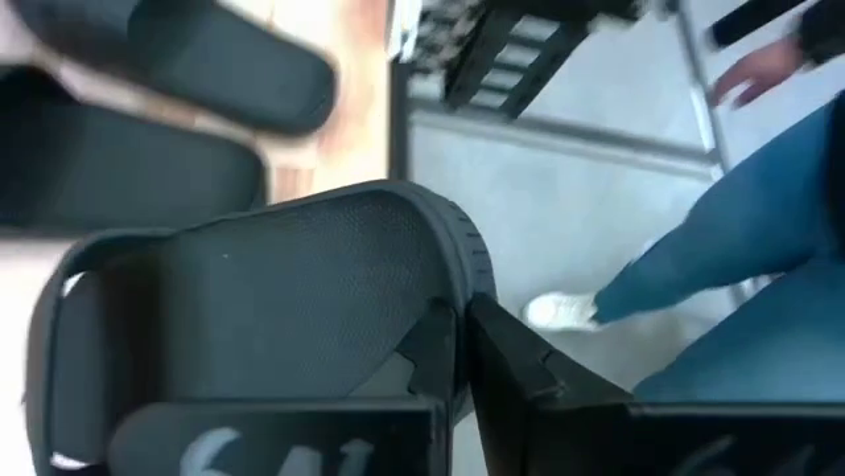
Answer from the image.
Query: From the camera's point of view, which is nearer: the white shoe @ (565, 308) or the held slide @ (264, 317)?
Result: held slide
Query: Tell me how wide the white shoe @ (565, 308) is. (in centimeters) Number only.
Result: 11.1
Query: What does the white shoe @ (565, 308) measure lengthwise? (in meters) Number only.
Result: 0.213
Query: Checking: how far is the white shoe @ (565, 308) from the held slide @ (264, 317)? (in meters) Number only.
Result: 1.177
